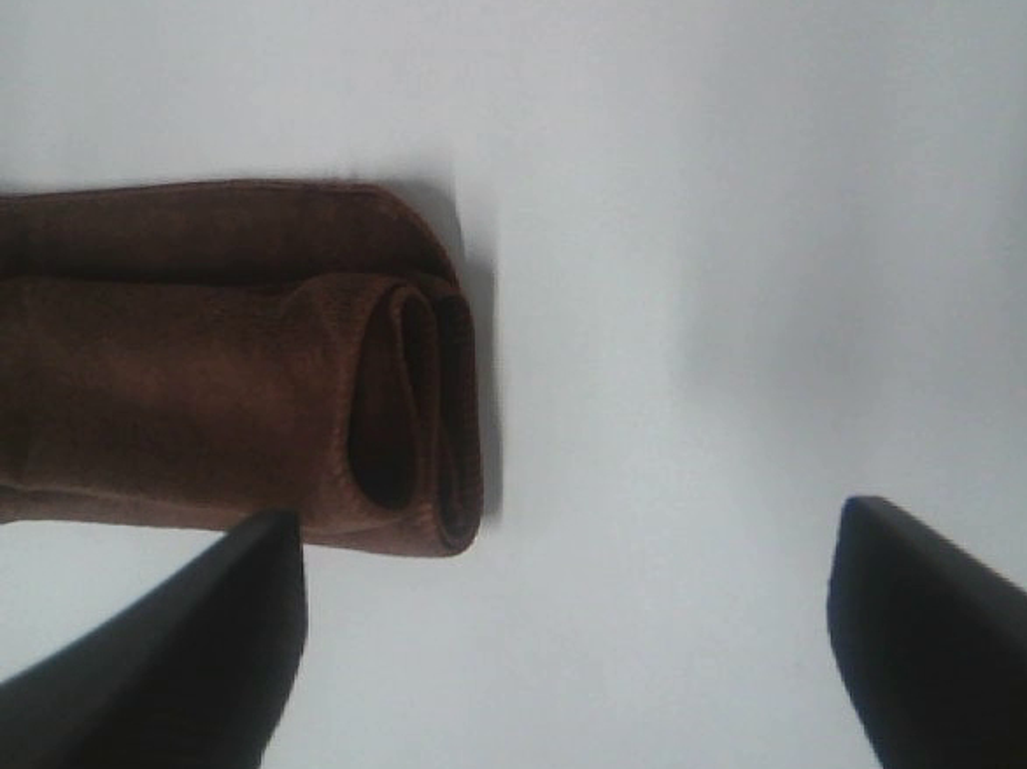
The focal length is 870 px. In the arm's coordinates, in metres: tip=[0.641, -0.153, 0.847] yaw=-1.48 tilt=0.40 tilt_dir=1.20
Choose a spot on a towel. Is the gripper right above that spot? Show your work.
Towel: pixel (228, 349)
Going straight down, the gripper lands at: (704, 392)
Offset right in the image ≈ -0.114 m
Offset up in the image ≈ 0.008 m
Image right, in the arm's axes = (cos(yaw), sin(yaw)) = (cos(-1.48), sin(-1.48)) = (0.091, -0.996)
Image up, in the arm's axes = (-sin(yaw), cos(yaw)) = (0.996, 0.091)
Move = offset right × image right + offset up × image up = -0.114 × (0.091, -0.996) + 0.008 × (0.996, 0.091) = (-0.002, 0.114) m
Target = tip + move = (0.641, -0.153) + (-0.002, 0.114) = (0.639, -0.039) m
Distance to move = √((-0.002)² + 0.114²) = 0.114 m
Lined up (within 0.02 m)? 0.114 ≥ 0.02, so no
